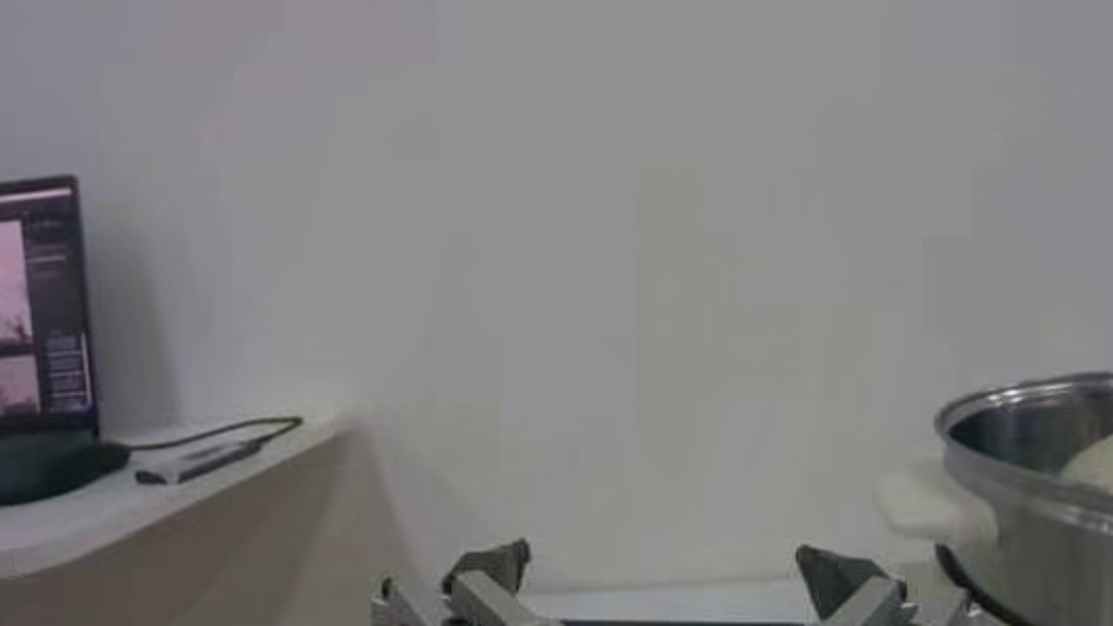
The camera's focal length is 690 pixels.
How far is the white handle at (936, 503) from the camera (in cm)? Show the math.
True size ~ 4.9 cm
Edge pixels: (876, 503), (985, 503)
Size in pixels = 985 - 876 = 109 px
Depth = focal length * true size / size in pixels = 690 * 4.9 / 109 = 31.0 cm
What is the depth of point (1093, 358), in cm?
62.6
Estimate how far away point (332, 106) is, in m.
0.67
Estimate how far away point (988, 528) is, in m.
0.30
